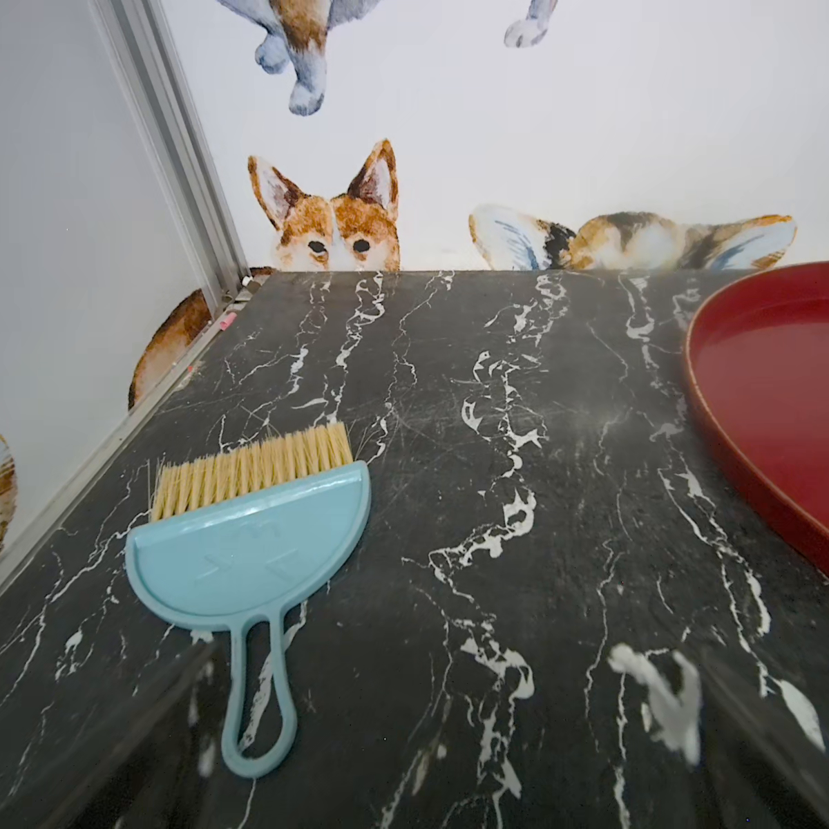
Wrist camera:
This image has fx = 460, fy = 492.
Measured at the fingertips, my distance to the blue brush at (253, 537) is 0.157 m.
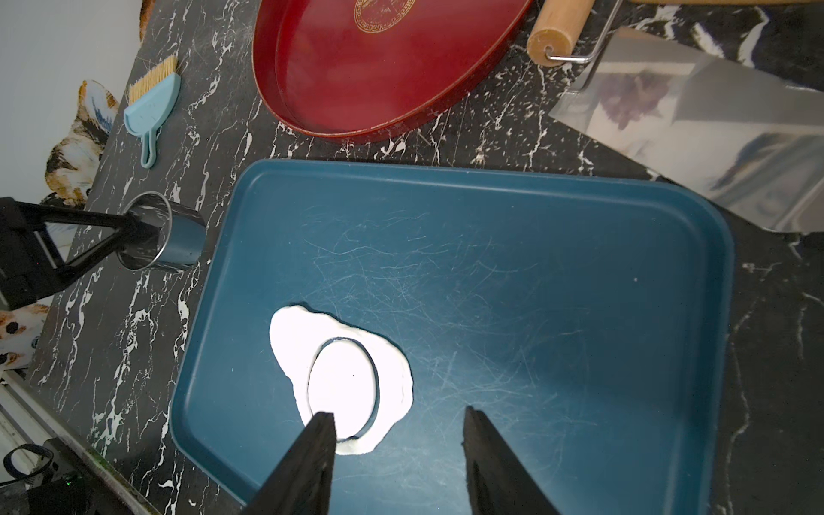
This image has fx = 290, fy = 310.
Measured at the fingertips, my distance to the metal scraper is 0.227 m.
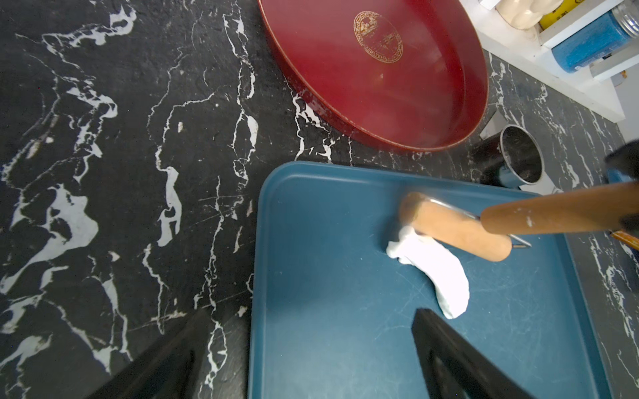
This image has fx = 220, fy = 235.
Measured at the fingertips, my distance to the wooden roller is 0.151 m.
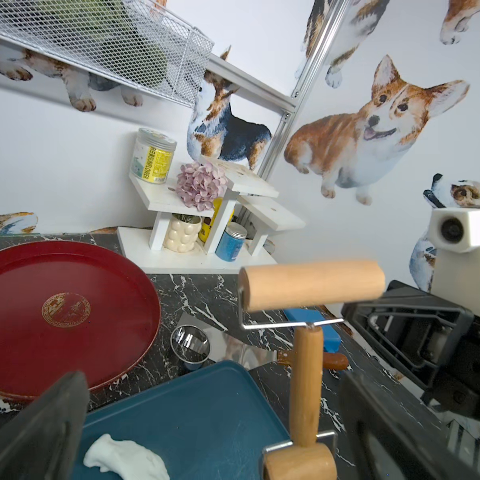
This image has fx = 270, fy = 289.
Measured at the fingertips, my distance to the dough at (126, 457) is 0.287 m.
